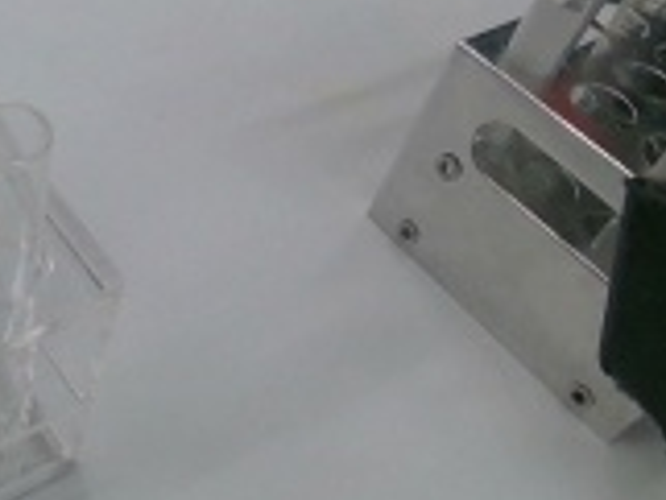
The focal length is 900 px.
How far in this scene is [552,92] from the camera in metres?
0.255

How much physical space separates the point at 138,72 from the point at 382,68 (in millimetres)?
103

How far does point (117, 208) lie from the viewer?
0.275 metres

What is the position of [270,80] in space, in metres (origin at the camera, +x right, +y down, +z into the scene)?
(-0.025, -0.065, 0.341)

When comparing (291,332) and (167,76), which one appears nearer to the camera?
(291,332)

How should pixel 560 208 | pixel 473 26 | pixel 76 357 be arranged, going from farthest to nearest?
pixel 473 26 → pixel 560 208 → pixel 76 357

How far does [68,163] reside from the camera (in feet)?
0.918

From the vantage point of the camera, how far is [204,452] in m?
0.232

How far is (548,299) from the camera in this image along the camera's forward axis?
0.274 metres

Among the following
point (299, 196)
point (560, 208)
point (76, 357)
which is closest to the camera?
point (76, 357)

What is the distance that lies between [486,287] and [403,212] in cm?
3.5

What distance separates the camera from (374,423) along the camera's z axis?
0.256 meters

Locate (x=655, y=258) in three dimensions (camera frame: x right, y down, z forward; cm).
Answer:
(3.2, 0.1, 9.7)

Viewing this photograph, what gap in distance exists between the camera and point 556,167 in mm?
255

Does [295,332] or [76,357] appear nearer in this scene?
[76,357]

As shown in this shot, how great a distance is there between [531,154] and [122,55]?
15.3cm

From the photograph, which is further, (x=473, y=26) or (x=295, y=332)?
(x=473, y=26)

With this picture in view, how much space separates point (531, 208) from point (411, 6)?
0.571 feet

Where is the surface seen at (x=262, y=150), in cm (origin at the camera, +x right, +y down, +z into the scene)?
(-2.6, -3.5, 31.4)

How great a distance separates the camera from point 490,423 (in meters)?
0.270

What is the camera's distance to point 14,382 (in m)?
0.177

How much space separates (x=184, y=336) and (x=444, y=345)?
8.1 cm

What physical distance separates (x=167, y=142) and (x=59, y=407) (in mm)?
130
